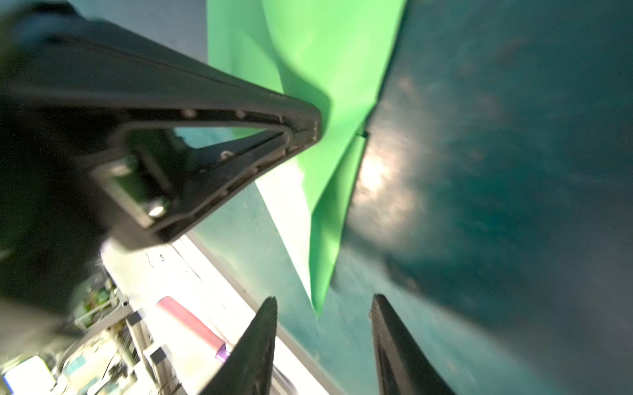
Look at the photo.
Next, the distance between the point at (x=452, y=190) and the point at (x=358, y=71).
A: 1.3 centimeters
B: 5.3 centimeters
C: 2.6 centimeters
B
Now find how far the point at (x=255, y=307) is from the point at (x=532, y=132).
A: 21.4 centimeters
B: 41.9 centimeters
A
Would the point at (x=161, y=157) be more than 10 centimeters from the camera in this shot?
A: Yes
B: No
B
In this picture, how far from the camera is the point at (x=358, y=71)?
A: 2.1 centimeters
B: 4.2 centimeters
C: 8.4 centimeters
C
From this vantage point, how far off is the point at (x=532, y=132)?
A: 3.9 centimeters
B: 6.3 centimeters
B
